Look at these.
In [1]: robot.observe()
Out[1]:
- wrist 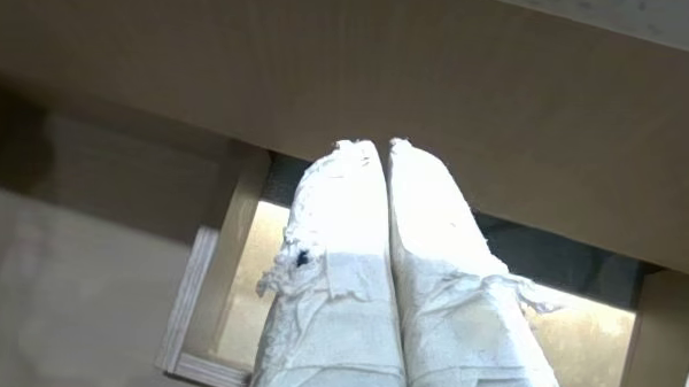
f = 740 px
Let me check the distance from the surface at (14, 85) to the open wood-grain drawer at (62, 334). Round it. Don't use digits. twenty-four centimetres
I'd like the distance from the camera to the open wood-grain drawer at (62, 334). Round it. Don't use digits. seventy centimetres
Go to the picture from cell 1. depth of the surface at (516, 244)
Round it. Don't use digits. seventy-three centimetres
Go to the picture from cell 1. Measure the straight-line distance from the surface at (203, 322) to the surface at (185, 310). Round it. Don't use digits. three centimetres
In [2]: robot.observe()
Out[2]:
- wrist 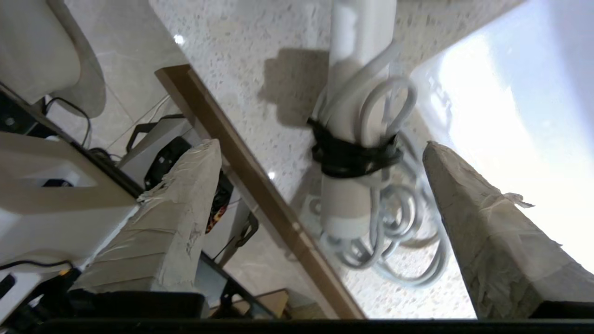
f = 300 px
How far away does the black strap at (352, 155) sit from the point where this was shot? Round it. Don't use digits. eighteen centimetres
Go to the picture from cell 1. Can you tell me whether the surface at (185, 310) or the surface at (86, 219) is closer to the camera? the surface at (185, 310)
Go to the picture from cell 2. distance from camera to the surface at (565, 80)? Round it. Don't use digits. nineteen centimetres
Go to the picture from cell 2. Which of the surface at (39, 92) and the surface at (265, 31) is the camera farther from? the surface at (39, 92)
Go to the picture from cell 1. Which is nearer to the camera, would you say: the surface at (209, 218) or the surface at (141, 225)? the surface at (209, 218)
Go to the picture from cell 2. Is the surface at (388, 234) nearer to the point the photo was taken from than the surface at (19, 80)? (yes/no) yes
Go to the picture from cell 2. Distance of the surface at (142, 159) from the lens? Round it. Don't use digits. one hundred six centimetres
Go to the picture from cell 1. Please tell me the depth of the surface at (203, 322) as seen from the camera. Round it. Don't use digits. sixty-one centimetres
